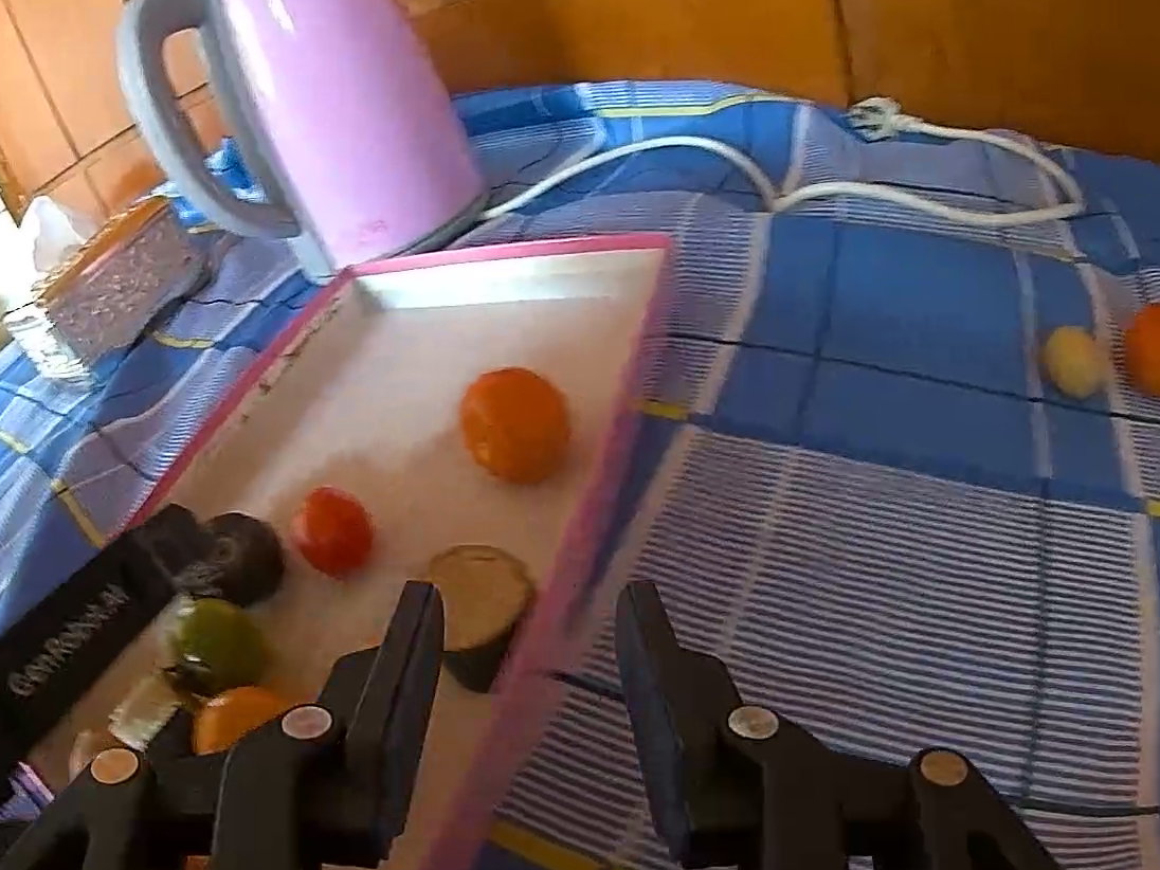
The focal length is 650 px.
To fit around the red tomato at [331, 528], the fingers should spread 3.0 cm.
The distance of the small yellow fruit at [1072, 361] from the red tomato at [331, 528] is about 28.0 cm.
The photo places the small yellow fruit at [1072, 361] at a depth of 18.2 cm.
